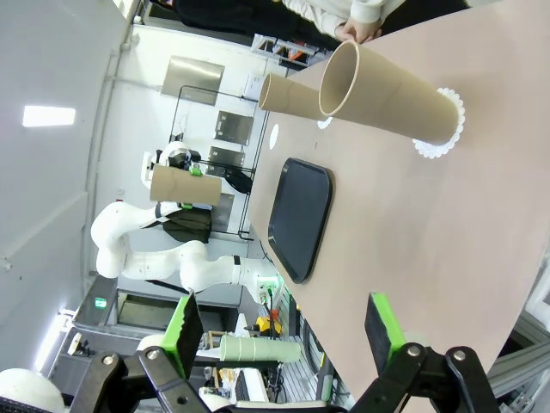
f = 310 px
Has the cup at (387, 90) got more than 0.6 m of space between it and the camera? Reply YES or NO. NO
Looking at this photo, is the surface at (21, 343) or the surface at (241, 175) farther from where the picture was taken? The surface at (241, 175)
Which is closer: the surface at (165, 97), the surface at (363, 70)? The surface at (363, 70)
Which is at a greater distance from the camera, the surface at (49, 225) or the surface at (91, 314)? The surface at (91, 314)
Quick check: how far is the cup at (387, 90) from the surface at (49, 225)? A rough figure will do. ~3.4 m
If you stretched a string from the surface at (165, 97) straight to the surface at (363, 70), how long would it be? A rough figure will do. ~4.4 m
